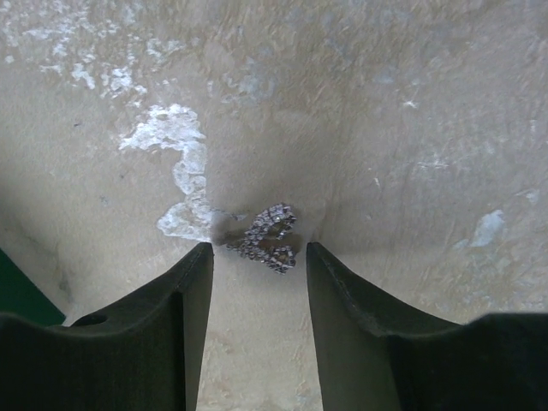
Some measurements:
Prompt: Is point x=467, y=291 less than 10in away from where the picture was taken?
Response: yes

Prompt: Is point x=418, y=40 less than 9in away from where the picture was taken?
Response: yes

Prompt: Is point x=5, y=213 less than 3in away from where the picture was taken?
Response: no

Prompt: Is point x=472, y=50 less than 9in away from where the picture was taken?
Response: yes

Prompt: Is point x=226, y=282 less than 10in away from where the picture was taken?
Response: yes

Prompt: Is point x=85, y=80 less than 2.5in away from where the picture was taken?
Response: no

